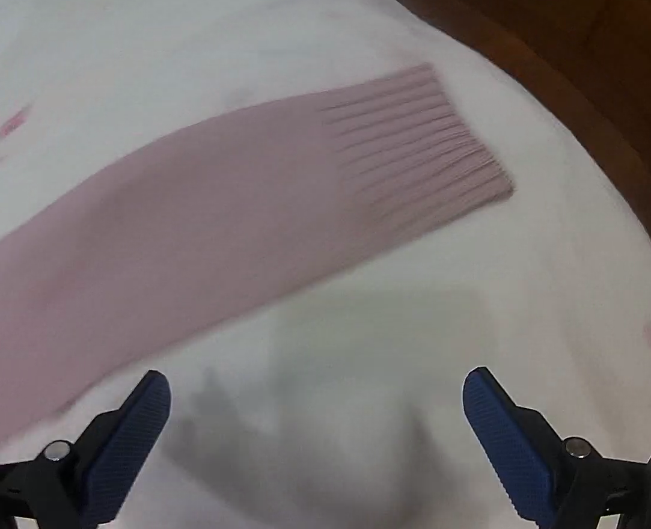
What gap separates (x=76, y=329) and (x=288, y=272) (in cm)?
11.6

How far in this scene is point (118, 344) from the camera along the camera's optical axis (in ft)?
0.503

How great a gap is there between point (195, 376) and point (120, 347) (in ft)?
0.138

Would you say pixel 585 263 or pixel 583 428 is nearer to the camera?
pixel 583 428

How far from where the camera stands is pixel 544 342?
143 mm

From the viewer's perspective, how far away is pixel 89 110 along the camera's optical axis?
199mm

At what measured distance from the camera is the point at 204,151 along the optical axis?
0.180 meters

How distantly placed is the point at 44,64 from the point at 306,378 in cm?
35.4

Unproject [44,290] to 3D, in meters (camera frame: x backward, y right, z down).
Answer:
(-0.162, -0.158, 0.015)

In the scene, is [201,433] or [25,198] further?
[25,198]

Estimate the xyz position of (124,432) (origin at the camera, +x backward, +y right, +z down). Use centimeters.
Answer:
(-7.7, -5.2, 4.4)

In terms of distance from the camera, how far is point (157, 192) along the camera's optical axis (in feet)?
0.571

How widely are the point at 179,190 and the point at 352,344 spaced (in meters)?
0.113

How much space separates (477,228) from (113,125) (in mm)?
219

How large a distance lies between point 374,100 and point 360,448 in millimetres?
169

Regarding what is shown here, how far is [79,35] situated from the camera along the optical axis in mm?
236

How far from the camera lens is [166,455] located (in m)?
0.139

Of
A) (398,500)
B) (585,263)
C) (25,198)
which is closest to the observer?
(398,500)

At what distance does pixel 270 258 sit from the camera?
16.1 cm

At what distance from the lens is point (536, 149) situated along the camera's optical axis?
0.557 feet

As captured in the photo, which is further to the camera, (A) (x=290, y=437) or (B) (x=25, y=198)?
(B) (x=25, y=198)

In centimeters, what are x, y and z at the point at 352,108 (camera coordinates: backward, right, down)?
(-18.1, 1.5, -8.2)

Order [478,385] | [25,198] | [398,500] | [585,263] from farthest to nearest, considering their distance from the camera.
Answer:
[25,198], [585,263], [398,500], [478,385]
